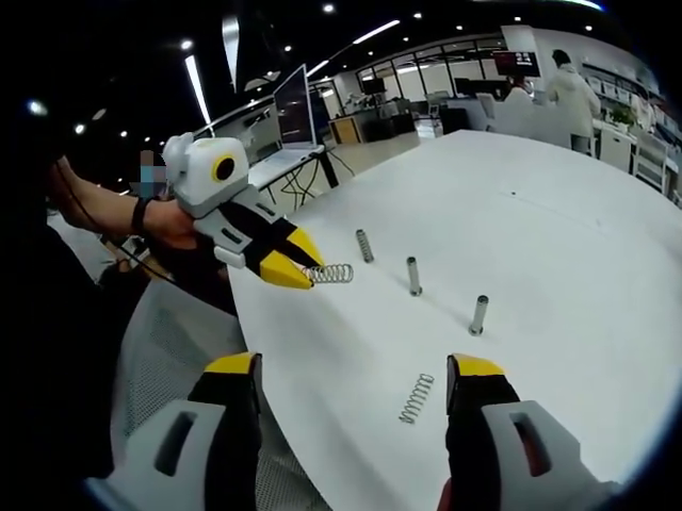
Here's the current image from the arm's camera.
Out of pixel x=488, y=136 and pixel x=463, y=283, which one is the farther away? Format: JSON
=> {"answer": "pixel x=488, y=136"}
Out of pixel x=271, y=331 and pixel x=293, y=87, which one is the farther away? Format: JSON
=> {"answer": "pixel x=293, y=87"}
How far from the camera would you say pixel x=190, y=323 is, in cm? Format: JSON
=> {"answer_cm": 27.6}
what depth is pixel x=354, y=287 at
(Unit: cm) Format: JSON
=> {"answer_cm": 33.6}
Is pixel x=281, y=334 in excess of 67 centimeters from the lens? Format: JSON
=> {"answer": false}
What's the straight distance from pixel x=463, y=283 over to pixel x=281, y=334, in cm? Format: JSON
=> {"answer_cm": 26.5}
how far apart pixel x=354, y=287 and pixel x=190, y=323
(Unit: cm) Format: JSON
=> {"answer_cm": 26.6}
